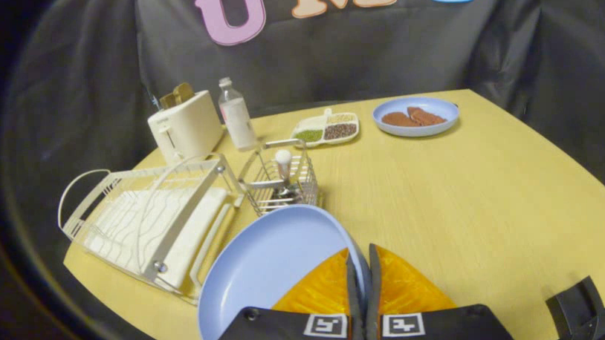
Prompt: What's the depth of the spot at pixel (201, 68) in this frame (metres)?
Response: 0.825 m.

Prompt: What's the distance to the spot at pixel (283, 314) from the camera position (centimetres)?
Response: 7.6 cm.

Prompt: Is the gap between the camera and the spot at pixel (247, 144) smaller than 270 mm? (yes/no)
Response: No.

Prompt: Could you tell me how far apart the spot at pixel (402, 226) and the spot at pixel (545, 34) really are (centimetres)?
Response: 93.2 cm.

